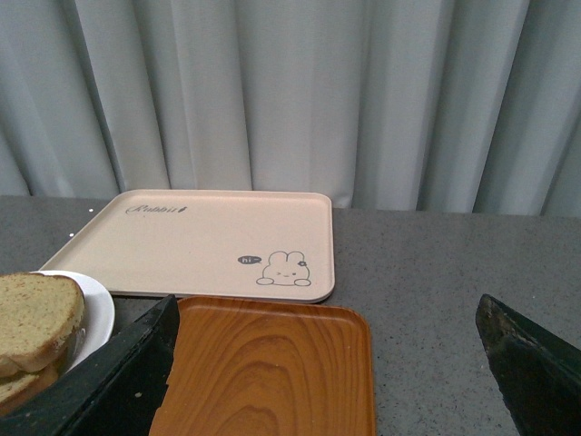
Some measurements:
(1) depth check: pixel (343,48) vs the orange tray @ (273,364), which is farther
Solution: pixel (343,48)
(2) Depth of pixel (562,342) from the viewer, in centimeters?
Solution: 7.8 cm
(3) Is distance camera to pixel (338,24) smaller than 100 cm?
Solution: yes
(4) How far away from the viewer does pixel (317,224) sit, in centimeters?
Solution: 56.9 cm
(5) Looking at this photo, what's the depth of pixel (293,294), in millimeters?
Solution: 437 mm
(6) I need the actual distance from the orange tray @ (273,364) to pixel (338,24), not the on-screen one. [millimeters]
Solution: 428 mm
